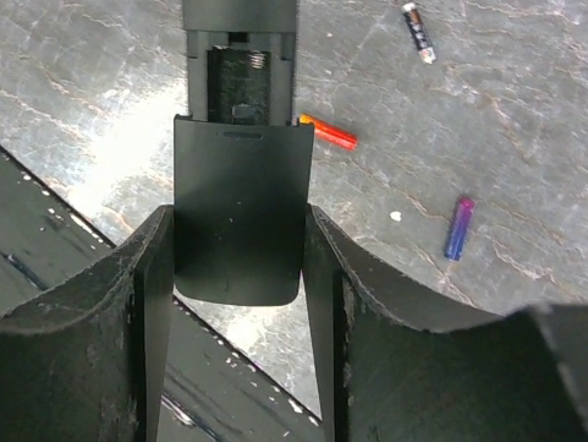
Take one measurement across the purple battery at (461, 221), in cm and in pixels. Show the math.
Physical size ~ 4.4 cm
Opposite edges: (451, 258), (468, 197)
Size in the image = sqrt((468 - 451)**2 + (258 - 197)**2) = 63 px
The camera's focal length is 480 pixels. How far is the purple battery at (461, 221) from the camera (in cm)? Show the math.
Distance = focal length * physical size / size in the image = 480 * 4.4 / 63 = 33.5 cm
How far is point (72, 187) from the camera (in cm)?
35.9
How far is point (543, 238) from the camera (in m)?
0.33
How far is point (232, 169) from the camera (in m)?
0.13
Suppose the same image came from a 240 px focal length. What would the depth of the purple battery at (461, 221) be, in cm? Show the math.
Distance = focal length * physical size / size in the image = 240 * 4.4 / 63 = 16.8 cm
